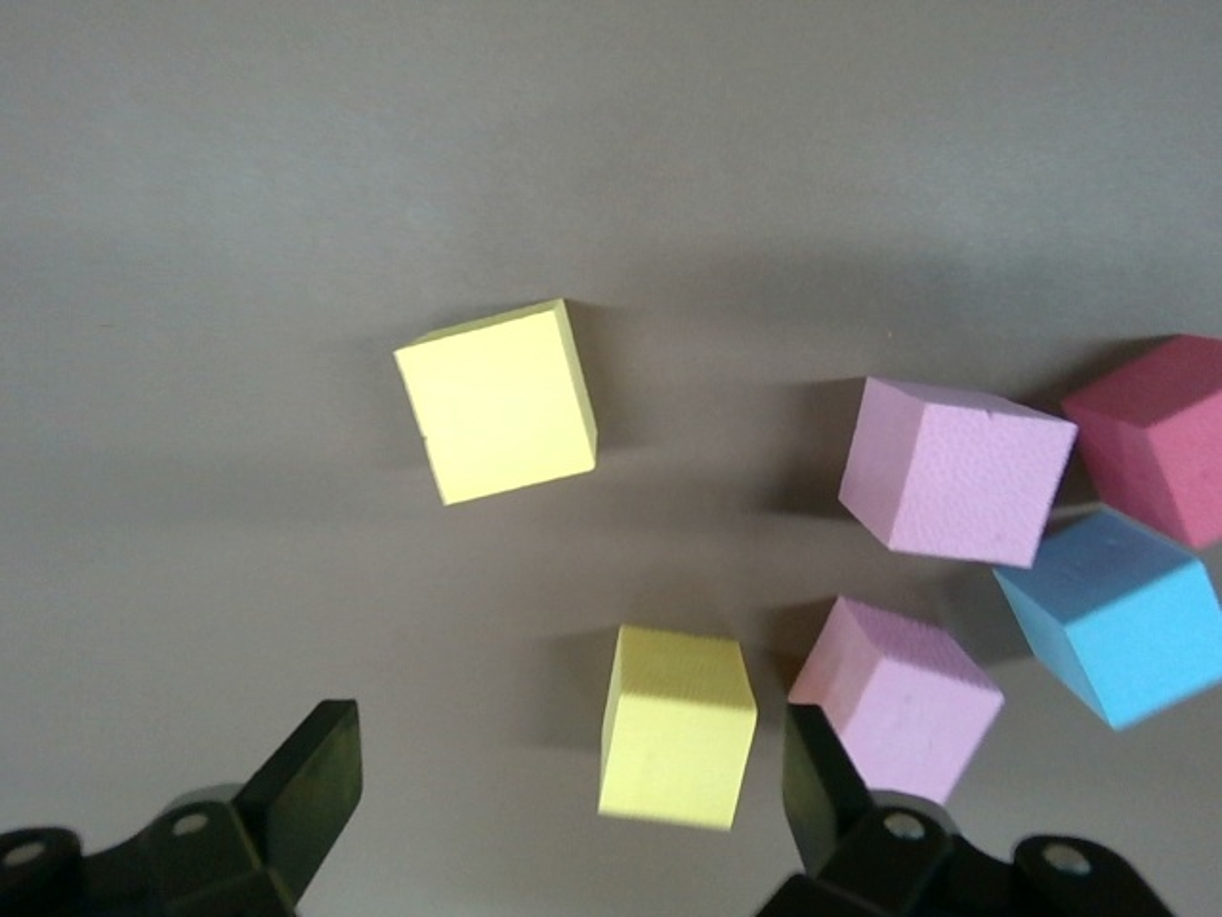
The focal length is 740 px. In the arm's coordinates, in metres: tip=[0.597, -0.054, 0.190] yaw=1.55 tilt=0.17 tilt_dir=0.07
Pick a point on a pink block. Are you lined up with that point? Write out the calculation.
Pink block: pixel (909, 705)
Going straight down, the gripper lands at: (588, 492)
Gap right in the picture: about 0.139 m
Gap up in the picture: about -0.083 m
Picture right, in the arm's axes = (cos(yaw), sin(yaw)) = (cos(1.55), sin(1.55)) = (0.021, 1.000)
Picture up, in the arm's axes = (-sin(yaw), cos(yaw)) = (-1.000, 0.021)
Move = gap right * picture right + gap up * picture up = 0.139 * (0.021, 1.000) + (-0.083) * (-1.000, 0.021) = (0.086, 0.137) m
New position = tip + move = (0.597, -0.054) + (0.086, 0.137) = (0.683, 0.083) m
Length of the move = sqrt(0.086^2 + 0.137^2) = 0.162 m
Lined up (within 0.02 m)? 0.162 >= 0.02, so no
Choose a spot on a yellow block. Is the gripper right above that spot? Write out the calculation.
Yellow block: pixel (493, 383)
Going straight down, the gripper lands at: (588, 492)
Gap right in the picture: about -0.032 m
Gap up in the picture: about 0.061 m
Picture right, in the arm's axes = (cos(yaw), sin(yaw)) = (cos(1.55), sin(1.55)) = (0.021, 1.000)
Picture up, in the arm's axes = (-sin(yaw), cos(yaw)) = (-1.000, 0.021)
Move = gap right * picture right + gap up * picture up = -0.032 * (0.021, 1.000) + 0.061 * (-1.000, 0.021) = (-0.062, -0.031) m
New position = tip + move = (0.597, -0.054) + (-0.062, -0.031) = (0.535, -0.085) m
Length of the move = sqrt((-0.062)^2 + (-0.031)^2) = 0.069 m
Lined up (within 0.02 m)? 0.069 >= 0.02, so no
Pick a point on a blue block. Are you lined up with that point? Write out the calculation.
Blue block: pixel (1117, 610)
Going straight down, the gripper lands at: (588, 492)
Gap right in the picture: about 0.222 m
Gap up in the picture: about -0.038 m
Picture right, in the arm's axes = (cos(yaw), sin(yaw)) = (cos(1.55), sin(1.55)) = (0.021, 1.000)
Picture up, in the arm's axes = (-sin(yaw), cos(yaw)) = (-1.000, 0.021)
Move = gap right * picture right + gap up * picture up = 0.222 * (0.021, 1.000) + (-0.038) * (-1.000, 0.021) = (0.043, 0.221) m
New position = tip + move = (0.597, -0.054) + (0.043, 0.221) = (0.640, 0.167) m
Length of the move = sqrt(0.043^2 + 0.221^2) = 0.225 m
Lined up (within 0.02 m)? 0.225 >= 0.02, so no
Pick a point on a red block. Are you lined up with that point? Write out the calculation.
Red block: pixel (1148, 421)
Going straight down, the gripper lands at: (588, 492)
Gap right in the picture: about 0.225 m
Gap up in the picture: about 0.041 m
Picture right, in the arm's axes = (cos(yaw), sin(yaw)) = (cos(1.55), sin(1.55)) = (0.021, 1.000)
Picture up, in the arm's axes = (-sin(yaw), cos(yaw)) = (-1.000, 0.021)
Move = gap right * picture right + gap up * picture up = 0.225 * (0.021, 1.000) + 0.041 * (-1.000, 0.021) = (-0.036, 0.226) m
New position = tip + move = (0.597, -0.054) + (-0.036, 0.226) = (0.561, 0.172) m
Length of the move = sqrt((-0.036)^2 + 0.226^2) = 0.229 m
Lined up (within 0.02 m)? 0.229 >= 0.02, so no
